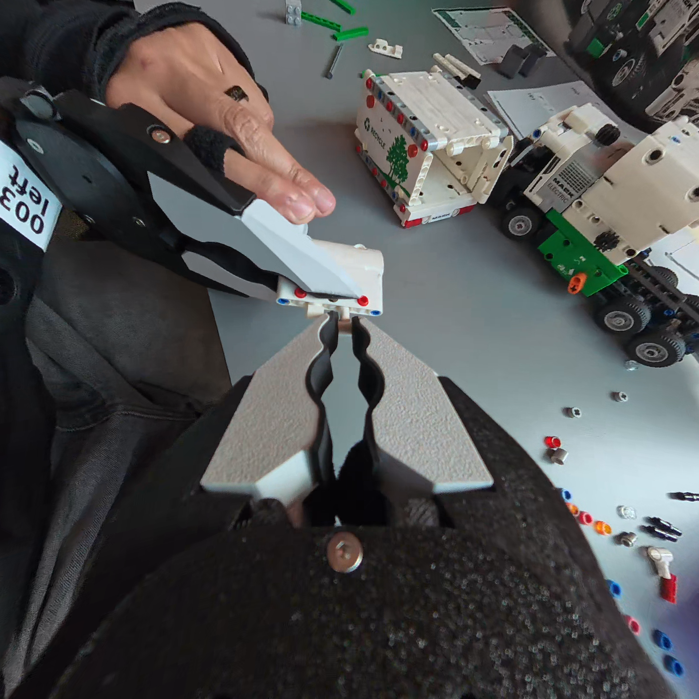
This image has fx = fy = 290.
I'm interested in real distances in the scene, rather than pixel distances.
distance the spot at [337, 47] to the spot at [124, 168] - 33.5cm
distance the spot at [18, 579] to the spot at [446, 476] - 31.7cm
distance the spot at [664, 229] to the spot at [377, 224] - 18.7cm
the spot at [446, 476] distance from lens - 6.5cm
the spot at [337, 47] distance to camera - 32.2cm
more remote of the spot at [124, 168] and the spot at [377, 224] - the spot at [377, 224]
the spot at [18, 579] camera distance - 20.4cm
the spot at [664, 229] vs the spot at [232, 168] nearer camera - the spot at [232, 168]
